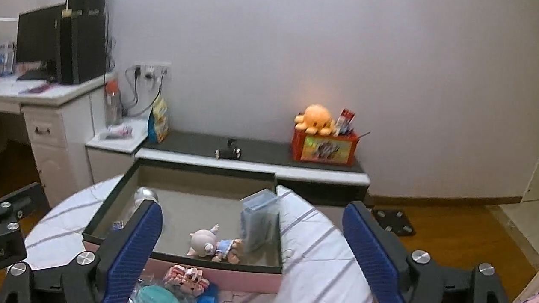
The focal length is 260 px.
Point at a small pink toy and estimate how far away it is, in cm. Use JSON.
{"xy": [191, 280], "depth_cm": 27.5}
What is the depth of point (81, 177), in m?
1.17
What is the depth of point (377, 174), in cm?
157.6
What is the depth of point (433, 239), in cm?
131.1
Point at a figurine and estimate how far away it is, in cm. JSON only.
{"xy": [205, 240], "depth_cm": 34.3}
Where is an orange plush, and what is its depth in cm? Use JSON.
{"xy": [316, 120], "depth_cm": 126.0}
